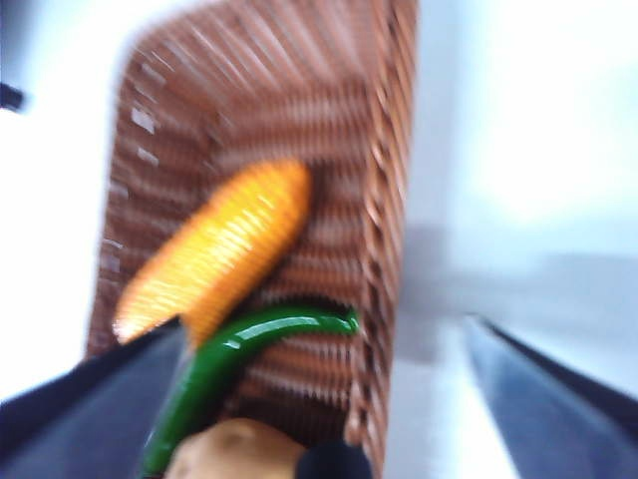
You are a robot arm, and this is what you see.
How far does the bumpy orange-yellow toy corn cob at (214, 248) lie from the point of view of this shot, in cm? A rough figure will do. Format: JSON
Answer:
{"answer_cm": 23}
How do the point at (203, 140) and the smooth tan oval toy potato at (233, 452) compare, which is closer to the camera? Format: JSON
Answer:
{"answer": "smooth tan oval toy potato at (233, 452)"}
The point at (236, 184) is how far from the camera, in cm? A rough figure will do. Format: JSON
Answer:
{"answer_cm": 23}
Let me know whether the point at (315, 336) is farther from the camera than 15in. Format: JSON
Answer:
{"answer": false}
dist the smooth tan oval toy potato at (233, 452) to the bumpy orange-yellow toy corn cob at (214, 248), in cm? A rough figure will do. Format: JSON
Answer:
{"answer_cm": 17}
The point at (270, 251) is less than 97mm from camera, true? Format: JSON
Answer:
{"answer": false}
